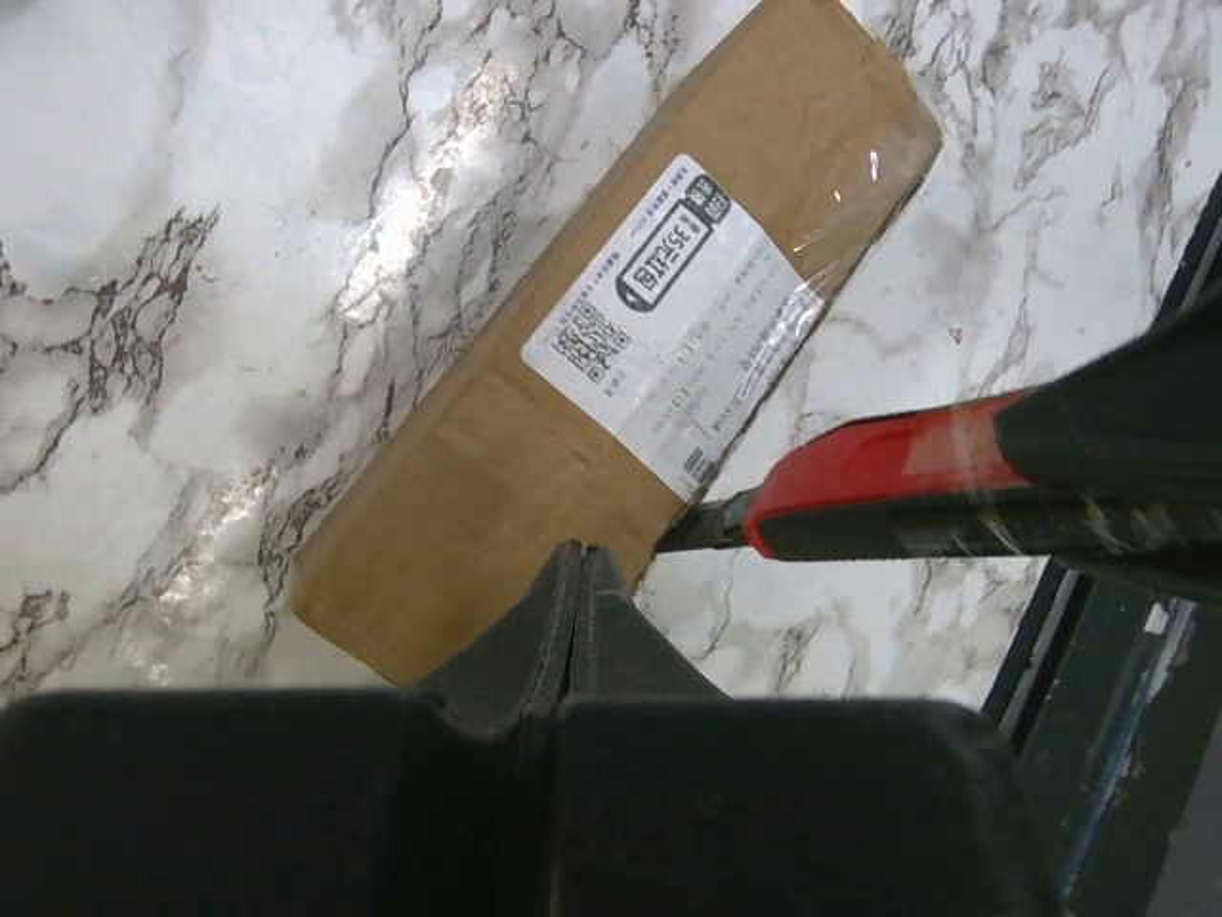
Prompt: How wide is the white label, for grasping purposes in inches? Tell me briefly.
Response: 2.4 inches or so.

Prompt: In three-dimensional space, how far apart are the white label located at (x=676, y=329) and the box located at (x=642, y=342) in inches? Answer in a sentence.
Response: The distance is about 0.4 inches.

